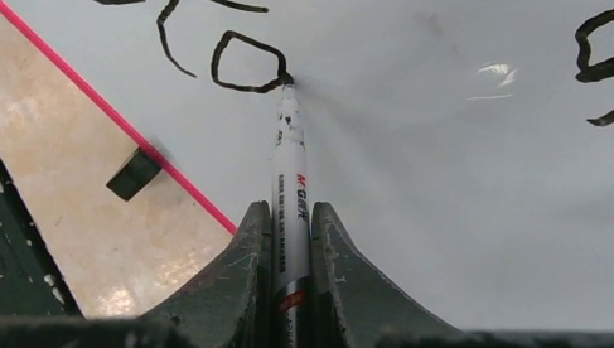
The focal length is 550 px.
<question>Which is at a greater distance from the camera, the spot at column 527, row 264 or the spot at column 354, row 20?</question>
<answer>the spot at column 527, row 264</answer>
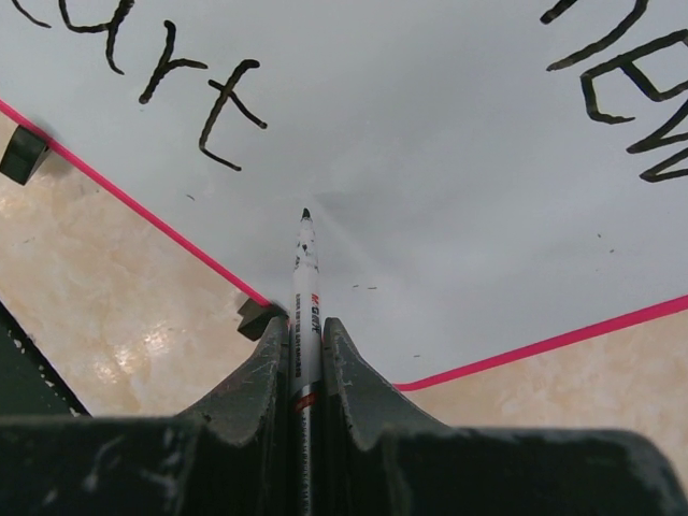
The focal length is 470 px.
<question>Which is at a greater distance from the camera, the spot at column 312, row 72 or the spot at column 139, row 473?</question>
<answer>the spot at column 312, row 72</answer>
